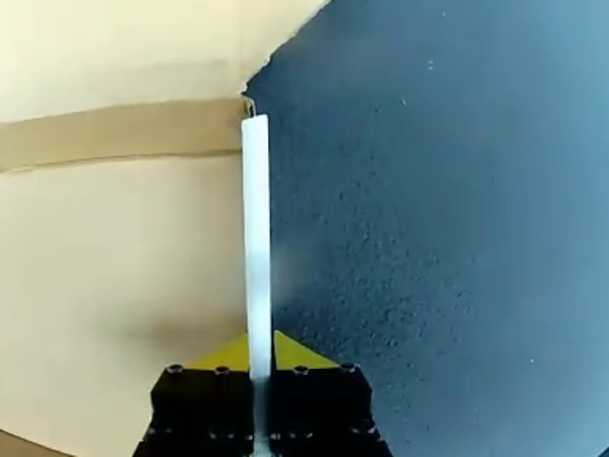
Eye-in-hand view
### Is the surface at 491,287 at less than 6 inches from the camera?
yes

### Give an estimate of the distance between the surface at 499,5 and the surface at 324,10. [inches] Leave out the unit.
4

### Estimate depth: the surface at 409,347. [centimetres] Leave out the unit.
12

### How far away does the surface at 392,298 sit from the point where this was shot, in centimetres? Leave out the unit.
12

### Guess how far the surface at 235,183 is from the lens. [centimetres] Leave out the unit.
11

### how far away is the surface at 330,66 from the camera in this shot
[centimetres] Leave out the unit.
11

